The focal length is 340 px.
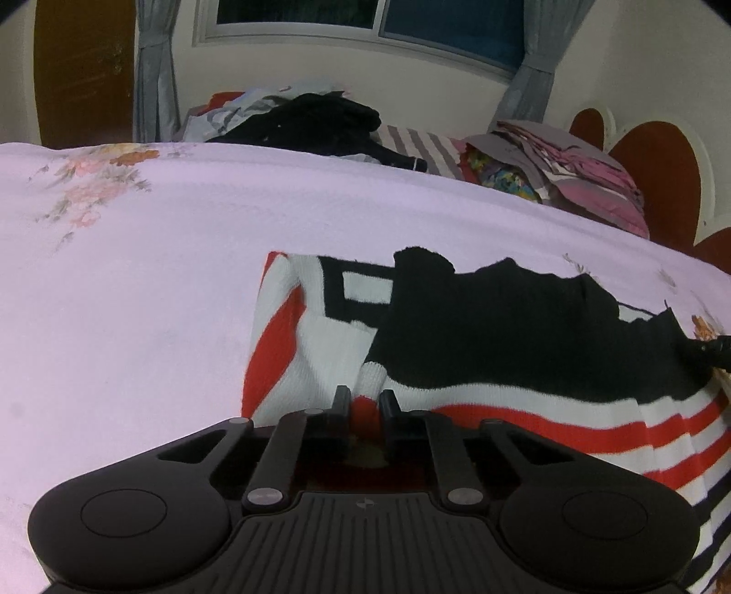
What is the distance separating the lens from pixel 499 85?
136.6cm

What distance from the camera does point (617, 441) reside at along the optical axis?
14.8 cm

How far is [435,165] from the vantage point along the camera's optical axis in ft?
3.893

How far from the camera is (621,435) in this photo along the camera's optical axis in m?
0.151

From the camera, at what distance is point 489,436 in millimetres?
87

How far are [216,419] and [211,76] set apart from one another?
1757mm

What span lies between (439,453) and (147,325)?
0.180 metres

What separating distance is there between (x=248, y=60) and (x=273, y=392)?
5.643 feet

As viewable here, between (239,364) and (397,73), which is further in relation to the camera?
(397,73)

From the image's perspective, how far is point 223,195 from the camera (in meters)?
0.273

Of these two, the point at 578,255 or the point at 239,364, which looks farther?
the point at 578,255

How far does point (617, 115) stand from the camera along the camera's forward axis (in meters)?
1.101

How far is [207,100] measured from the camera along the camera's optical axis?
1.303 meters

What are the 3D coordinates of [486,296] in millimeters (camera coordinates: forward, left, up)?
(226, -83, 14)

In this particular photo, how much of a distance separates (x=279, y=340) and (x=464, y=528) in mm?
127

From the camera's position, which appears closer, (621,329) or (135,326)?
(135,326)

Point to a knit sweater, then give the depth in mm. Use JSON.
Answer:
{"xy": [503, 329], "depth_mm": 207}

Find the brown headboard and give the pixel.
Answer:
(649,174)

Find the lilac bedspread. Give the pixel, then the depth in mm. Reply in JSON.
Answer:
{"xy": [137, 297], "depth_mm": 186}

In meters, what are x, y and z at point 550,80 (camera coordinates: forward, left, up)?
(1.247, -0.942, 1.212)
